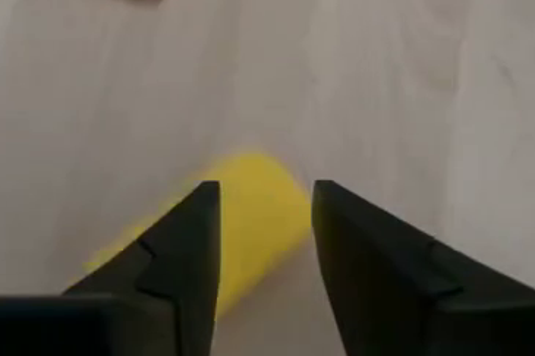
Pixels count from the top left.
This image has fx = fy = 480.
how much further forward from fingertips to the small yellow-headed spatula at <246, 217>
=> The small yellow-headed spatula at <246, 217>: 17 millimeters.
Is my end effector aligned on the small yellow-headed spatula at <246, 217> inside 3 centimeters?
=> yes
